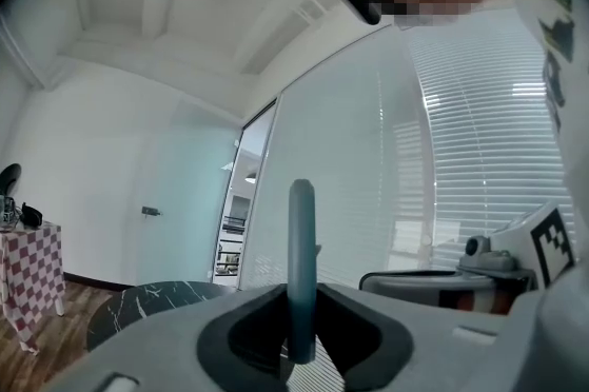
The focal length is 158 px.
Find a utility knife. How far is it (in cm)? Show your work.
Pixel: (300, 257)
Edge pixels: (288, 271), (316, 272)
Apparent size = sqrt((316 - 288)^2 + (272 - 271)^2) = 28 px
Actual size: about 1.8 cm
Depth = focal length * actual size / apparent size = 158 * 1.8 / 28 = 10.2 cm
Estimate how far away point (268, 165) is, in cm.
122.6
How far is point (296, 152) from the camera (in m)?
1.001
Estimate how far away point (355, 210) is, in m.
0.639
